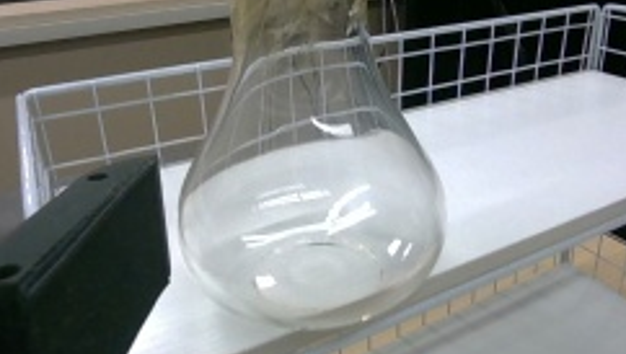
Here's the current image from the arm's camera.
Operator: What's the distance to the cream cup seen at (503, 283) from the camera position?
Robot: No cream cup in view
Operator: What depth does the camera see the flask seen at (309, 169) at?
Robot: Approx. 6.2 inches
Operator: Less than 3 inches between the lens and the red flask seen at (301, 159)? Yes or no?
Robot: Not in view
